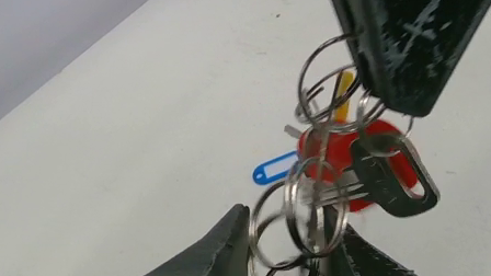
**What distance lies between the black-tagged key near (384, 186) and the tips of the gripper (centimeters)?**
4.4 centimetres

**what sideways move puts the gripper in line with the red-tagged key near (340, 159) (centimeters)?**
right 1.5 centimetres

